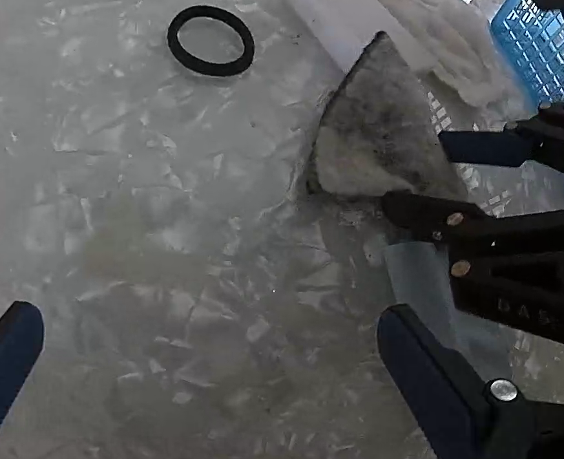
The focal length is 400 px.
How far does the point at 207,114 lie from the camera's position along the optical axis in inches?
6.81

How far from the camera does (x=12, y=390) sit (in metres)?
0.075

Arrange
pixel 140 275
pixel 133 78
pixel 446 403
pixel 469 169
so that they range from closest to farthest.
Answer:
pixel 446 403
pixel 140 275
pixel 133 78
pixel 469 169

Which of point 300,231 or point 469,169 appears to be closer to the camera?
point 300,231

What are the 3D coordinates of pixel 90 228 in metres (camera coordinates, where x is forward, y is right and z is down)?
(0.143, -0.074, 0.001)

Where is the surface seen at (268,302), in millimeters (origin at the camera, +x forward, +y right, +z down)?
(159, -5, 30)

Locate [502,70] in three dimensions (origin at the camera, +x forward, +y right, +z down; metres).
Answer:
(0.274, 0.191, -0.122)

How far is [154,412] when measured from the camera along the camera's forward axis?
0.133 meters

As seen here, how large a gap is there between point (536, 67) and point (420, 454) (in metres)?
0.289

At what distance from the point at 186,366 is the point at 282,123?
0.117 m

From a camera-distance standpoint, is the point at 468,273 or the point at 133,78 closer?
the point at 468,273

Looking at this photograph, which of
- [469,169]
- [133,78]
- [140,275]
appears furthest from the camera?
[469,169]

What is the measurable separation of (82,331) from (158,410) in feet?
0.136

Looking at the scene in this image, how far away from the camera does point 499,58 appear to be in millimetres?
278

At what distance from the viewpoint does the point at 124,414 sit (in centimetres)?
12.9

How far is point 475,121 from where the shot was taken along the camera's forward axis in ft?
0.778

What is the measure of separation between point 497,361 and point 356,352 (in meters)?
0.088

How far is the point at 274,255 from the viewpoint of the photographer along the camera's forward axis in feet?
0.543

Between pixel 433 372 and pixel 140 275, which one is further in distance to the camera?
pixel 140 275

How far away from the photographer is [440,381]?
0.268ft

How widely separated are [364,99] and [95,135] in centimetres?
12.5

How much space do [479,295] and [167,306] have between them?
115 millimetres

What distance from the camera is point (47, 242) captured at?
13.5 cm
